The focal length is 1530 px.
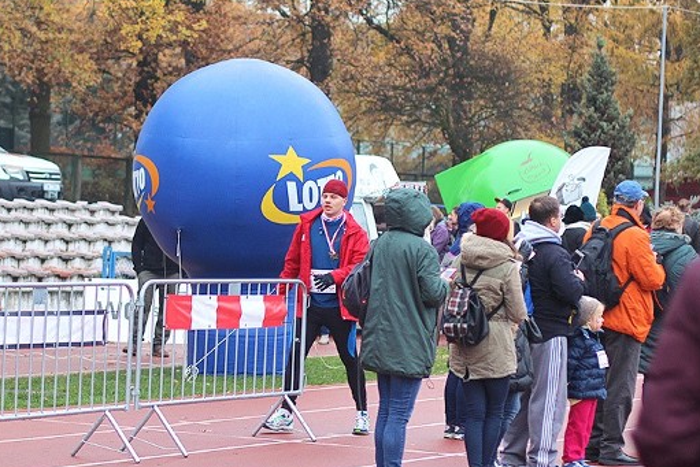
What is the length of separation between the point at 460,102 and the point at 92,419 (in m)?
31.2

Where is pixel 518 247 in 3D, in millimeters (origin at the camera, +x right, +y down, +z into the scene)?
(1161, 94, 10673)

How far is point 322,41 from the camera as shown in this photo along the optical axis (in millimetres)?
40450

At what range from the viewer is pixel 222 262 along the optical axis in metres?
16.2

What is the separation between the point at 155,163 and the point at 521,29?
3262 centimetres

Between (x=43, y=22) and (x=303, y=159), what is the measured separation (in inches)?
820

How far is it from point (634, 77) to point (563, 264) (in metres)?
37.3

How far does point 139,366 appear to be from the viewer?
11336 millimetres

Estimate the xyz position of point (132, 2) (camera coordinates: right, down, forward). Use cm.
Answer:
(-449, -478, 3139)

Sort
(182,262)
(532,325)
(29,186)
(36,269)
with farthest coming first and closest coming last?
(29,186) → (36,269) → (182,262) → (532,325)

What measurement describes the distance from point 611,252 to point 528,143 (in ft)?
53.3

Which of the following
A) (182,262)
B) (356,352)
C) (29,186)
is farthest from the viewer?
(29,186)

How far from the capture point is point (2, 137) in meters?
49.2

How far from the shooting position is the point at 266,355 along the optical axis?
12.7 metres

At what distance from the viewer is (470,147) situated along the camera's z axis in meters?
44.5

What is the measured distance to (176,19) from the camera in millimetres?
32361

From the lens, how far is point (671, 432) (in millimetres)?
3647

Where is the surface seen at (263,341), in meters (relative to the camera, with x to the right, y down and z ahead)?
(-0.73, 0.92, 13.00)

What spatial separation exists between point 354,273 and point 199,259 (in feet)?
21.8

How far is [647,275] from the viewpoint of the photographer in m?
10.8

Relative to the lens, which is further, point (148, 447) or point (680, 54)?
point (680, 54)

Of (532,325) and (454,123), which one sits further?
(454,123)

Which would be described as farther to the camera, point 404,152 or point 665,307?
point 404,152
